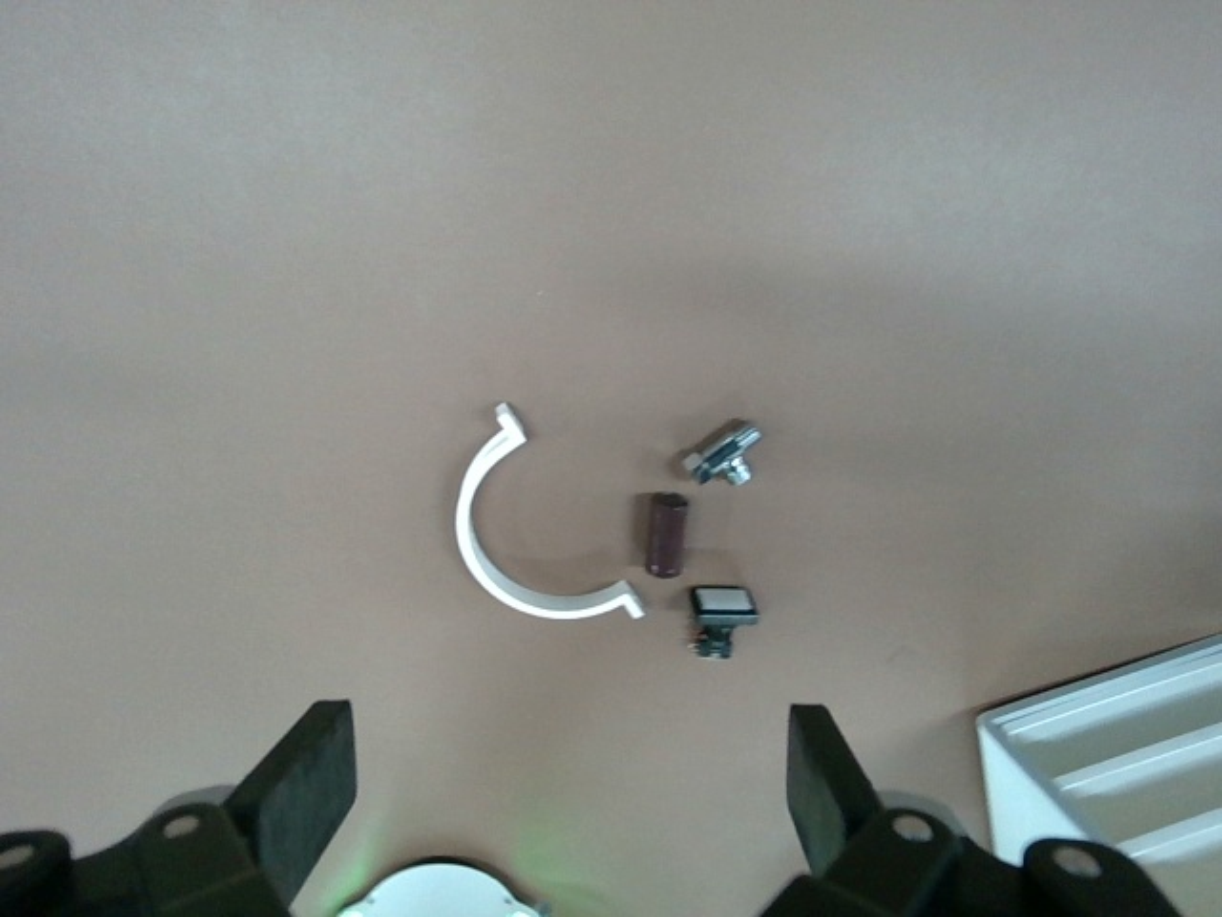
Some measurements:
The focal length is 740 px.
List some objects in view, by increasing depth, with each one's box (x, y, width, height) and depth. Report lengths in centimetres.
1. white curved plastic part: [456, 403, 187, 218]; 52.7 cm
2. silver metal connector: [682, 420, 80, 65]; 55.1 cm
3. dark brown cylinder: [645, 493, 44, 86]; 55.3 cm

